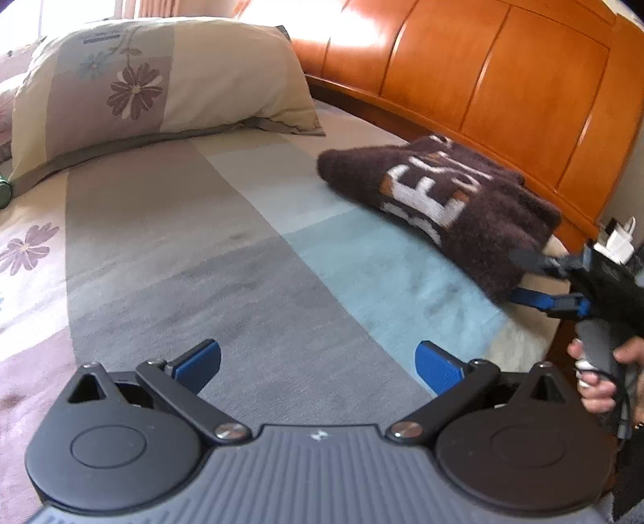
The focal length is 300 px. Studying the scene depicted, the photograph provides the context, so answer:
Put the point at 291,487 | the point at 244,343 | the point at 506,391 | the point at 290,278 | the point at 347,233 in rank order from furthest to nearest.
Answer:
1. the point at 347,233
2. the point at 290,278
3. the point at 244,343
4. the point at 506,391
5. the point at 291,487

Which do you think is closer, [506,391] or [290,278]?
[506,391]

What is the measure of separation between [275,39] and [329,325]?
63.0 cm

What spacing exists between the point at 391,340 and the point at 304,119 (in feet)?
1.675

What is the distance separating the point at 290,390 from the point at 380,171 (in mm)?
282

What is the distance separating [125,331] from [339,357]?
0.190 metres

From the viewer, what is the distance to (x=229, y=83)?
1.582 ft

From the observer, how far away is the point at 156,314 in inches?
9.57

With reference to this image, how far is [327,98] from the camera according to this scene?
80.8 centimetres

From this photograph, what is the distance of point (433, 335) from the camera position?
10.68 inches

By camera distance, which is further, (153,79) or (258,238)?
(153,79)

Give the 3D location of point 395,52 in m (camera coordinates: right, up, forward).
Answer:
(0.200, 0.565, 0.593)

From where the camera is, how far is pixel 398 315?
0.284 m

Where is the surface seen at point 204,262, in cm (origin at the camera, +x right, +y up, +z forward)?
(-11.7, 1.2, 29.7)

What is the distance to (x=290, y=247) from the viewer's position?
1.085 ft

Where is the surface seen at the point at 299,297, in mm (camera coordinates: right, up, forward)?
(-17, -22, 284)

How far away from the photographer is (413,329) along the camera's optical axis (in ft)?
0.899

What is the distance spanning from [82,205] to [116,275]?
0.610 ft

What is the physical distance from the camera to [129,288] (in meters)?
0.256

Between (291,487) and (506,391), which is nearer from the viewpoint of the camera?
(291,487)

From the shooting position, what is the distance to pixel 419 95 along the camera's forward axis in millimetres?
599

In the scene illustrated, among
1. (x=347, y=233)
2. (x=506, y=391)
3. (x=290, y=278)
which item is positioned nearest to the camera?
(x=506, y=391)

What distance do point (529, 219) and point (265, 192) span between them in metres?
0.368
